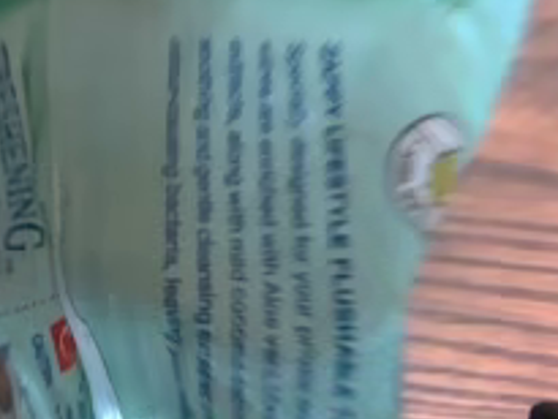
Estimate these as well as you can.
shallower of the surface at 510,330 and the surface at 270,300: The surface at 270,300
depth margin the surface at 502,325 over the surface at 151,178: 7.8 centimeters
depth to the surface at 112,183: 9.6 centimeters
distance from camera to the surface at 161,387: 9.9 centimeters
